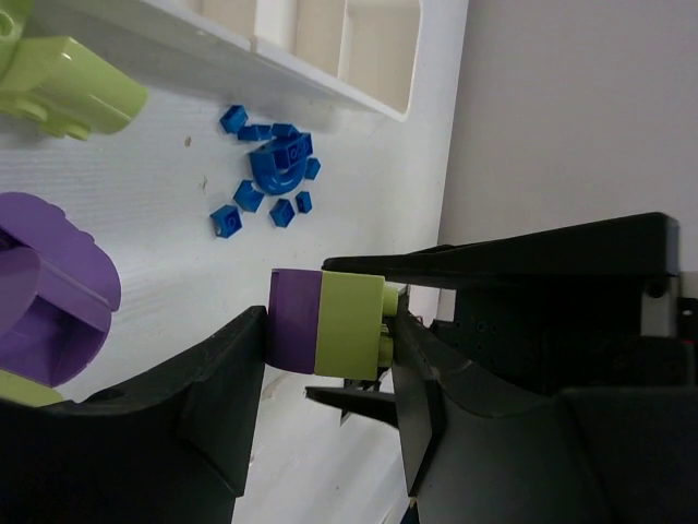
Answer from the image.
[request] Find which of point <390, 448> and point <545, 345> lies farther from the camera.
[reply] Point <390, 448>
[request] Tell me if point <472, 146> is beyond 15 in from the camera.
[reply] Yes
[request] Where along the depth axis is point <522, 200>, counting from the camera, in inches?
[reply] About 28.7 in
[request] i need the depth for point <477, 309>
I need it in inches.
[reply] About 8.2 in
